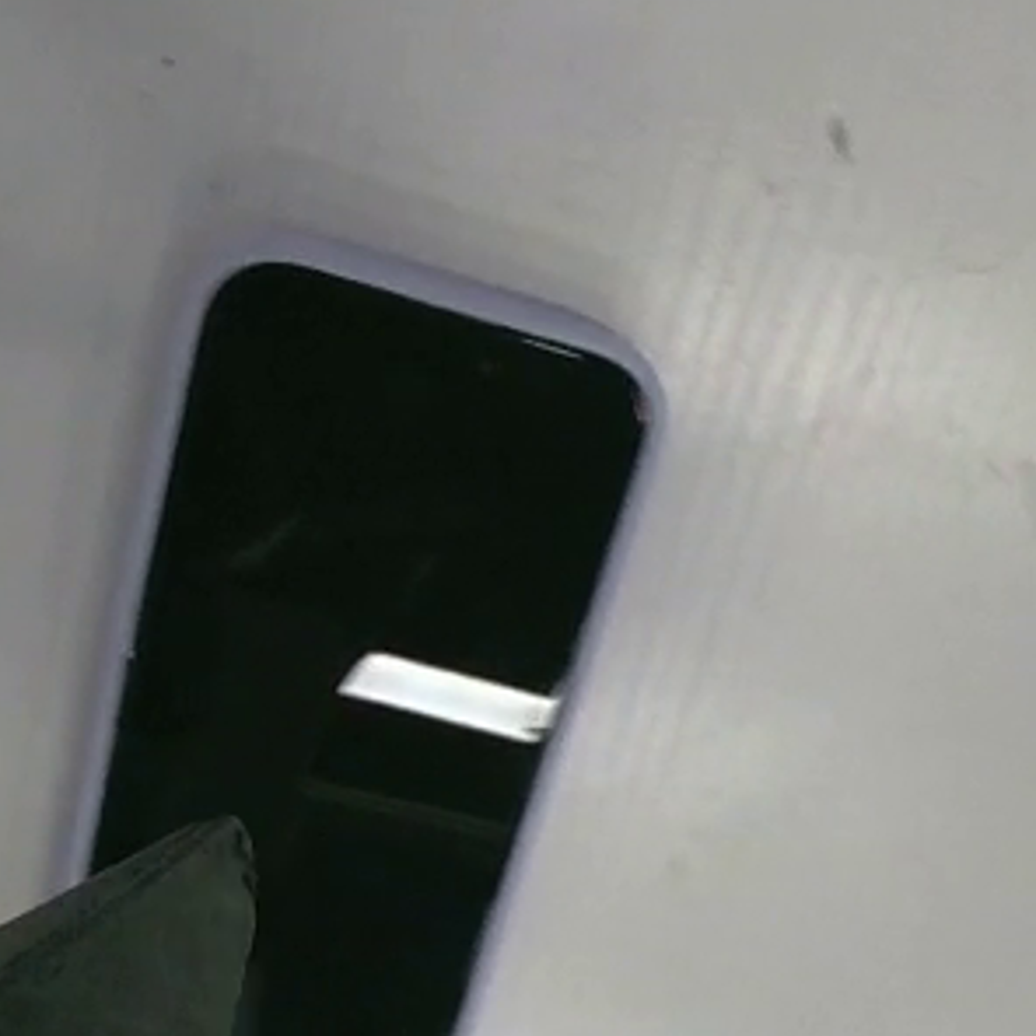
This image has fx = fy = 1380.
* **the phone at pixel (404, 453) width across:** 7 cm
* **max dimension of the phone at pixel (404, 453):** 12 cm
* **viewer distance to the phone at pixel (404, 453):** 22 cm
